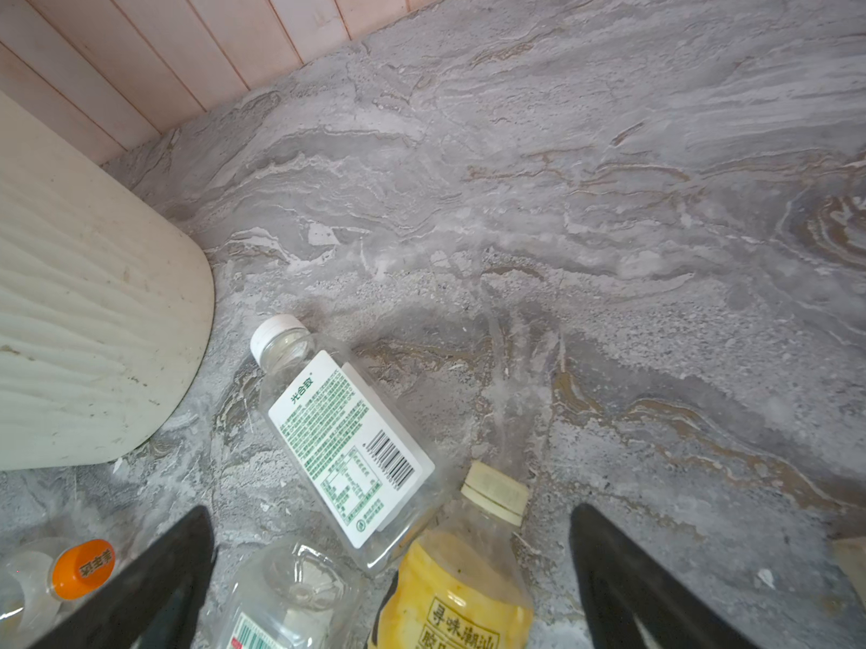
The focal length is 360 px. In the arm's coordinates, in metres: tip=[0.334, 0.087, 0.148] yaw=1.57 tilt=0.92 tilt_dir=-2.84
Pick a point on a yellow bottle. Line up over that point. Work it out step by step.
Yellow bottle: pixel (456, 602)
Where the gripper would land: (457, 503)
Gap right in the image ≈ 0.002 m
Gap up in the image ≈ -0.033 m
Image right, in the arm's axes = (cos(yaw), sin(yaw)) = (cos(1.57), sin(1.57)) = (0.001, 1.000)
Image up, in the arm's axes = (-sin(yaw), cos(yaw)) = (-1.000, 0.001)
Move = gap right * image right + gap up * image up = 0.002 * (0.001, 1.000) + (-0.033) * (-1.000, 0.001) = (0.033, 0.002) m
Goal = tip + move = (0.334, 0.087) + (0.033, 0.002) = (0.367, 0.089) m
Length of the move = sqrt(0.033^2 + 0.002^2) = 0.033 m
Lined up before moving (within 0.02 m)? 0.033 >= 0.02, so no
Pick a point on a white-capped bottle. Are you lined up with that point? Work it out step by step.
White-capped bottle: pixel (373, 469)
Where the gripper would land: (457, 503)
Gap right in the image ≈ -0.042 m
Gap up in the image ≈ 0.015 m
Image right, in the arm's axes = (cos(yaw), sin(yaw)) = (cos(1.57), sin(1.57)) = (0.001, 1.000)
Image up, in the arm's axes = (-sin(yaw), cos(yaw)) = (-1.000, 0.001)
Move = gap right * image right + gap up * image up = -0.042 * (0.001, 1.000) + 0.015 * (-1.000, 0.001) = (-0.015, -0.042) m
Goal = tip + move = (0.334, 0.087) + (-0.015, -0.042) = (0.319, 0.045) m
Length of the move = sqrt((-0.015)^2 + (-0.042)^2) = 0.045 m
Lined up (within 0.02 m)? 0.045 >= 0.02, so no
